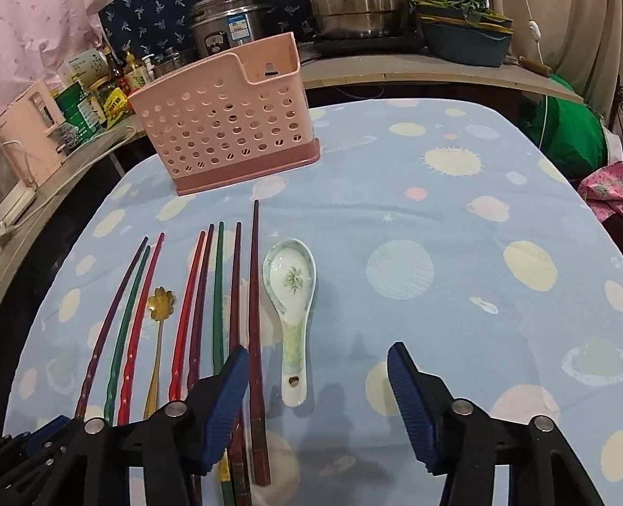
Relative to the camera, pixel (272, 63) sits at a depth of 278 millimeters.
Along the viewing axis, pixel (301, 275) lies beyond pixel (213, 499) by 86 millimeters.
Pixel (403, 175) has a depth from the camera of 267 millimeters.
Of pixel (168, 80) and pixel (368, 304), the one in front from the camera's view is pixel (368, 304).
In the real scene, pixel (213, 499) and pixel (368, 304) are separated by 155 millimeters, point to point.
